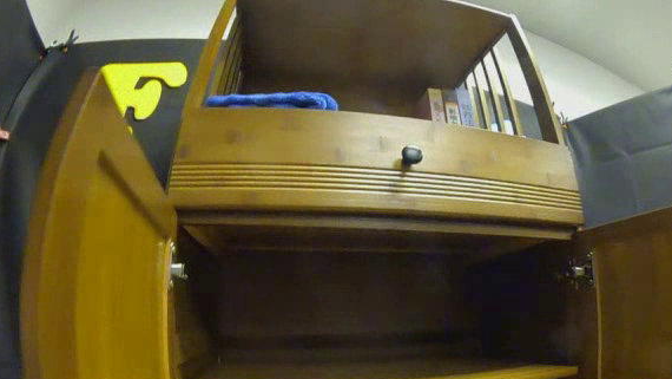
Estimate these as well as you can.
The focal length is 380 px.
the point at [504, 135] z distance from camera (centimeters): 51
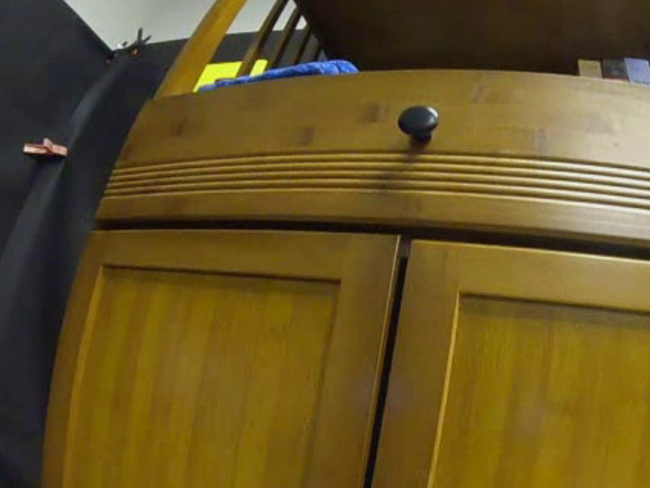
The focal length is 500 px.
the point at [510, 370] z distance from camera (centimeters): 24
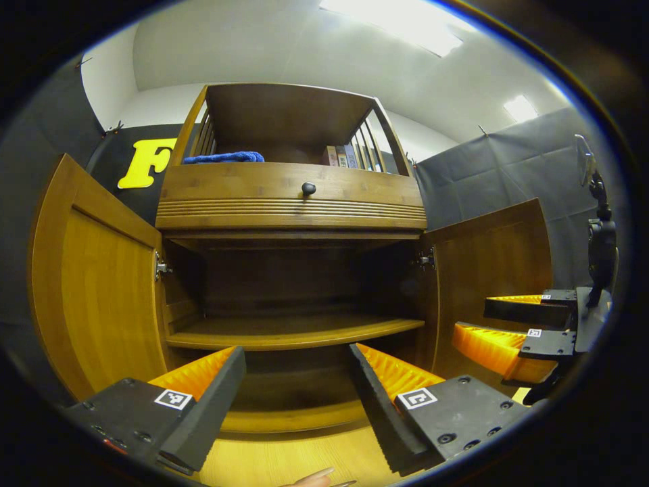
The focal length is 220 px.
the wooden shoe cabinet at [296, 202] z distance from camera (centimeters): 38
